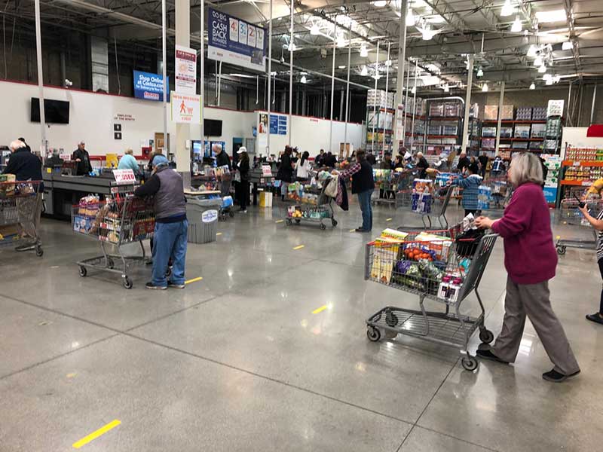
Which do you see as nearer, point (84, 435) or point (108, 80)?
point (84, 435)

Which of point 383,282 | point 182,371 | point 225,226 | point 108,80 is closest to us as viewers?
point 182,371

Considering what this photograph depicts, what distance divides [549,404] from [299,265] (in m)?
4.11

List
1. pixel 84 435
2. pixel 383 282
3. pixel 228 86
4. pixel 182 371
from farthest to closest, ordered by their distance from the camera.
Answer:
1. pixel 228 86
2. pixel 383 282
3. pixel 182 371
4. pixel 84 435

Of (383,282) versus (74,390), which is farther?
(383,282)

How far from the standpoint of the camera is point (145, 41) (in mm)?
21453

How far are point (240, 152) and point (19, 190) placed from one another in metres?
6.12

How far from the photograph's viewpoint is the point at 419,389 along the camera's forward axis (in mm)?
3514

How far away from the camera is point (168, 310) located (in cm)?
498

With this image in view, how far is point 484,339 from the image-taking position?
14.4ft

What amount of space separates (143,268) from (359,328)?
337 cm

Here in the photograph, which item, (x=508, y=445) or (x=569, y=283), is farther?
(x=569, y=283)

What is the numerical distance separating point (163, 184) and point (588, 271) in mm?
6361

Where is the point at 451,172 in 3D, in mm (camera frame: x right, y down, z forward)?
(5495, -1969, 17500)

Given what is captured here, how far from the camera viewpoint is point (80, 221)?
5.97 m

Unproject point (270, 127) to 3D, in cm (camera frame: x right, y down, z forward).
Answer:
(-128, -412, 2005)

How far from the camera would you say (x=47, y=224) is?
9.69 meters

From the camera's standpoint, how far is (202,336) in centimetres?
433

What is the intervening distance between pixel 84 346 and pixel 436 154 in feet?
79.0

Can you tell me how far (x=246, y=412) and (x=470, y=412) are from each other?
1.50 metres

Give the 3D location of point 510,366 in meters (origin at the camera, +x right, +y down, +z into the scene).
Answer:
(1.73, 1.16, 3.96)

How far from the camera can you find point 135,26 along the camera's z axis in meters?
18.2

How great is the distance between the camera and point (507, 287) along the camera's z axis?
12.7ft
